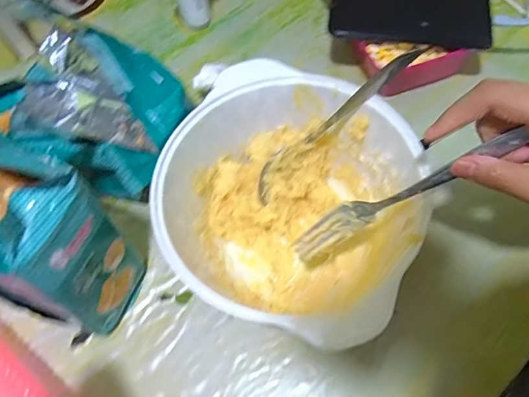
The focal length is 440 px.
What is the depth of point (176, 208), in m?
0.290
